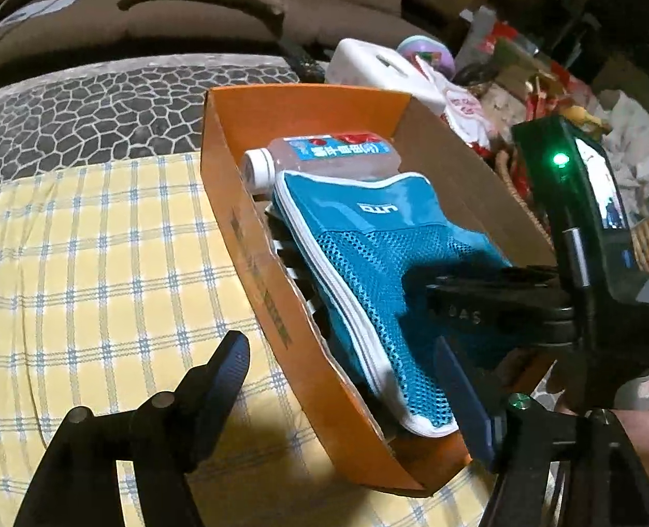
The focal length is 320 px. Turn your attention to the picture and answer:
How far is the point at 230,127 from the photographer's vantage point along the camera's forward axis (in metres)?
0.255

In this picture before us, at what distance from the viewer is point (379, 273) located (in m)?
0.209

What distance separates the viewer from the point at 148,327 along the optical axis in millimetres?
199

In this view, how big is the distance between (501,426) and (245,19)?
102.9 cm

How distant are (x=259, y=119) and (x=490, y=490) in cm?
38.1

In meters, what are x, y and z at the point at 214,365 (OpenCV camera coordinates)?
(-0.035, 0.033, 0.095)

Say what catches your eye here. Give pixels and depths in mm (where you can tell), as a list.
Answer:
- checked cloth (59, 257)
- brown sofa (179, 20): 641 mm
- orange cardboard box (261, 251): 173 mm
- pouch (370, 251): 217 mm

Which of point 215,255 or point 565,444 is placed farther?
point 215,255

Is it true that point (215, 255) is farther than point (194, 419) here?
Yes

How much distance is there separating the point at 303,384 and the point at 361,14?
1.363 m

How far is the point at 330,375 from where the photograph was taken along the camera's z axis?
0.136m

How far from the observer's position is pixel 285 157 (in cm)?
26.6

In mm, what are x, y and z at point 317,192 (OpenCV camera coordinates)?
(-5, -53, 237)

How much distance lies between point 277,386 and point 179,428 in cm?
14.1

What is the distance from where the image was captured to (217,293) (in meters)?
0.231

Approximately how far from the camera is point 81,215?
0.221m

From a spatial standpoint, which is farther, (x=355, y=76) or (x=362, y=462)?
(x=355, y=76)

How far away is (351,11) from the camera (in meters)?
0.982
